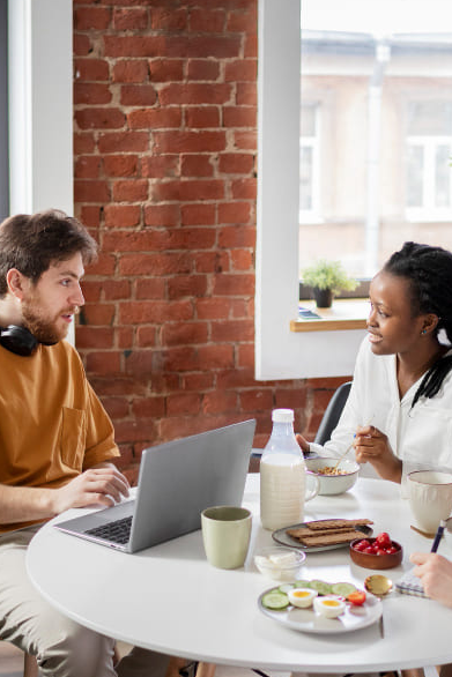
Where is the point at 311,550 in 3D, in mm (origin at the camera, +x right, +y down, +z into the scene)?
(145, 360, 1942)

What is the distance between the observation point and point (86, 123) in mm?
3932

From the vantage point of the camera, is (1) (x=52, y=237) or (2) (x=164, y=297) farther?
(2) (x=164, y=297)

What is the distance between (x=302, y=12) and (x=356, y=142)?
1.73 feet

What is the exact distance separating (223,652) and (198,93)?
2746 mm

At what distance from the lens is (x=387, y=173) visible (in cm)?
449

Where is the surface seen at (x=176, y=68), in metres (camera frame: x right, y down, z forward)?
(-0.17, -0.91, 3.97)

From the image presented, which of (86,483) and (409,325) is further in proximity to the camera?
(409,325)

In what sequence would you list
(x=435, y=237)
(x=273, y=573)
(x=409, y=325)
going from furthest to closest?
(x=435, y=237) > (x=409, y=325) > (x=273, y=573)

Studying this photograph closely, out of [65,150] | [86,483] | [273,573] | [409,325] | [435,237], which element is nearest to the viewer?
[273,573]

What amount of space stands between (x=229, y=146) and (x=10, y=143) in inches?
30.6

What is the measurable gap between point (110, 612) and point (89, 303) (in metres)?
2.38

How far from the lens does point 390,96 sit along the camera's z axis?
4.46 meters

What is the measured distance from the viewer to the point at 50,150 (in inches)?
152

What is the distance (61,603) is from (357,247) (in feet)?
9.64

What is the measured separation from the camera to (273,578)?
6.02ft

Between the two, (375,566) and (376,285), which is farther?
(376,285)

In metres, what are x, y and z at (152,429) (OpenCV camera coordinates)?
(-0.26, 0.32, 4.10)

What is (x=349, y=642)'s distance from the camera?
63.4 inches

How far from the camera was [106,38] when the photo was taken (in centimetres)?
391

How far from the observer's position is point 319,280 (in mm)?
4251

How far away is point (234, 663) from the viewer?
1559 mm

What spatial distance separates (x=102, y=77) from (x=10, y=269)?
1.64 metres
